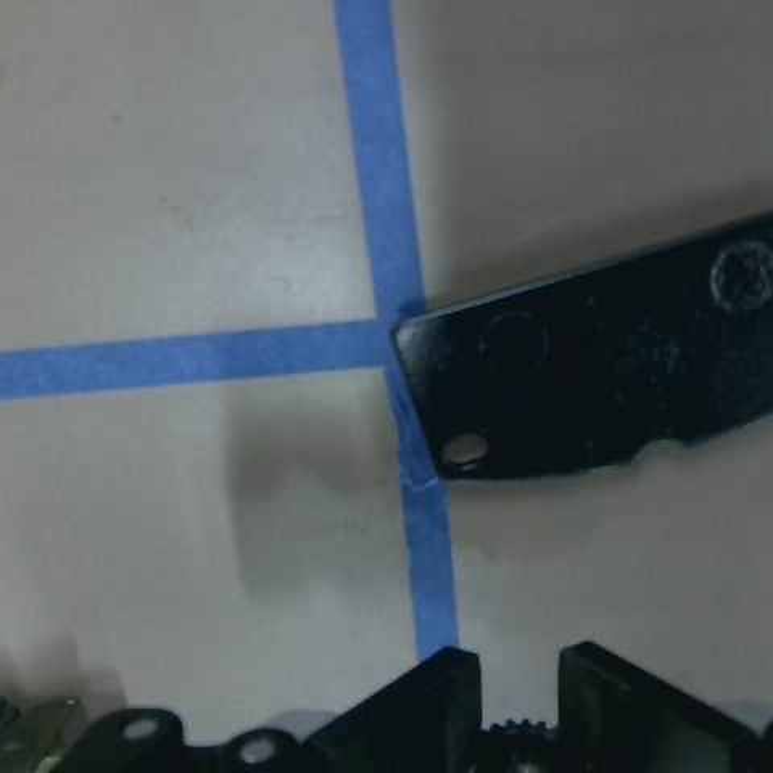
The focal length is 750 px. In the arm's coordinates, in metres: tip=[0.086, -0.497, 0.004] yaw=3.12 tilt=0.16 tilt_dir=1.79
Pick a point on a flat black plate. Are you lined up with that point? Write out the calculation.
Flat black plate: at (644, 348)
Spot straight below the gripper: (513, 657)
Error right in the image ≈ 0.026 m
Error up in the image ≈ 0.068 m
Image right, in the arm's axes = (cos(yaw), sin(yaw)) = (cos(3.12), sin(3.12)) = (-1.000, 0.022)
Image up, in the arm's axes = (-sin(yaw), cos(yaw)) = (-0.022, -1.000)
Move = error right × image right + error up × image up = 0.026 × (-1.000, 0.022) + 0.068 × (-0.022, -1.000) = (-0.027, -0.067) m
Goal = tip + move = (0.086, -0.497) + (-0.027, -0.067) = (0.059, -0.564) m
Distance to move = √((-0.027)² + (-0.067)²) = 0.072 m
Lined up (within 0.02 m)? 0.072 ≥ 0.02, so no
